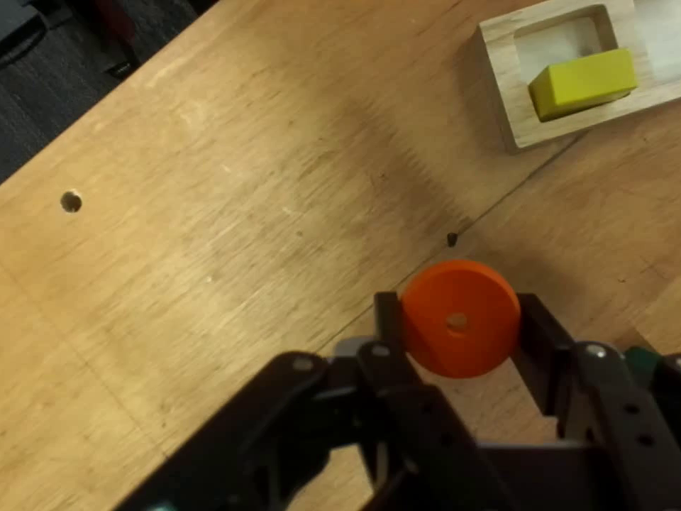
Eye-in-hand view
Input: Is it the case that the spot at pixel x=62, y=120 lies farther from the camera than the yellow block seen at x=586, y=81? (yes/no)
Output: yes
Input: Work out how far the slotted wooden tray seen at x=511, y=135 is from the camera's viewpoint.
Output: 0.208 m
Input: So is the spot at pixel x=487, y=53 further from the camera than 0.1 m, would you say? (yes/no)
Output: yes
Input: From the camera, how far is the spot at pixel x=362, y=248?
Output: 0.224 m
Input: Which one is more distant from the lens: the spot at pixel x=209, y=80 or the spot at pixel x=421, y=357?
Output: the spot at pixel x=209, y=80
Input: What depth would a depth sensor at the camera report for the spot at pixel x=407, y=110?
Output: 0.222 m
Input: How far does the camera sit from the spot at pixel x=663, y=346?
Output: 0.218 m
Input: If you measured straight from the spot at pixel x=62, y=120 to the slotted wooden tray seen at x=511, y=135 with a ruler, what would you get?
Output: 1.126 m
